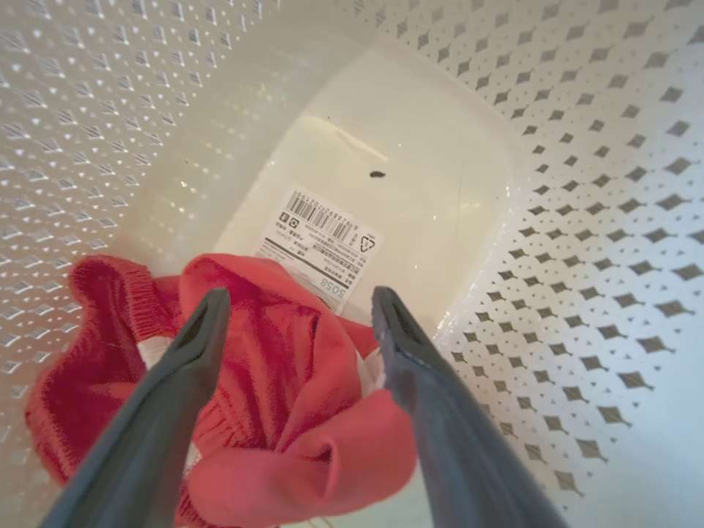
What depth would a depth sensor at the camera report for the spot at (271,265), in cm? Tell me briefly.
Approximately 18.4 centimetres.
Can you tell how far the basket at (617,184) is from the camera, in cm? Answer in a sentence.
I'd say 14.8 centimetres.
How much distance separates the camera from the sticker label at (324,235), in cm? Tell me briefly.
Close to 21.2 centimetres.
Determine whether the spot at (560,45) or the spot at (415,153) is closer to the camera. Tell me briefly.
The spot at (560,45).
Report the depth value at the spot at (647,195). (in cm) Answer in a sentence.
That's 13.6 centimetres.
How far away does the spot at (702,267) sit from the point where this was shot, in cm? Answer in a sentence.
It's 11.5 centimetres away.
